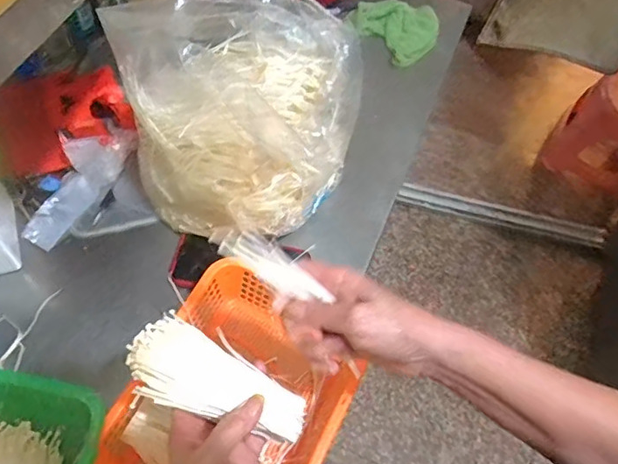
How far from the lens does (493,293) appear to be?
1.61m

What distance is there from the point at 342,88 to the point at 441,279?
107.8 centimetres

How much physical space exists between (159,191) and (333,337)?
350 millimetres

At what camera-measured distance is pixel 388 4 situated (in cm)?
92.9

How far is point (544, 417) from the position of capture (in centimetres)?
36.3

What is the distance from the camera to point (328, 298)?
0.39 meters

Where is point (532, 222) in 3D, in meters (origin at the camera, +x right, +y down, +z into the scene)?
(0.685, -0.022, 1.674)

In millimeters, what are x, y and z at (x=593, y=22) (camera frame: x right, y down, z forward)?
(670, -491, 1328)

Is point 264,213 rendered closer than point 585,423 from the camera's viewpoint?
No

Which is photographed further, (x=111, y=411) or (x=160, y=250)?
(x=160, y=250)

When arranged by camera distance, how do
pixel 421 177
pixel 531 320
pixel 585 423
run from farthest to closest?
pixel 421 177
pixel 531 320
pixel 585 423

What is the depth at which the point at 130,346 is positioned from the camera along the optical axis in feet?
1.24

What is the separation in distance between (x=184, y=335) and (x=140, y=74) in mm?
327

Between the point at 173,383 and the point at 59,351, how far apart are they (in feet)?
0.99

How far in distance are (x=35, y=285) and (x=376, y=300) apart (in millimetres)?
490

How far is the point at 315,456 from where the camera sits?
0.49 metres

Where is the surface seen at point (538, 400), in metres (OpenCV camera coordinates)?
(0.156, 0.116, 0.364)

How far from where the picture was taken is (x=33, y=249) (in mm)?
657

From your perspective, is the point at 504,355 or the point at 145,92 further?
the point at 145,92

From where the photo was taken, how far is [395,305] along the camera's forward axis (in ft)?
1.20

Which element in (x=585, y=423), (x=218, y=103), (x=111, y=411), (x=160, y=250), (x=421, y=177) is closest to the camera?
(x=585, y=423)

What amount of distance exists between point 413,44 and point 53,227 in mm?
630

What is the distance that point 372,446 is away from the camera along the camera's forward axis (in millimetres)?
1309
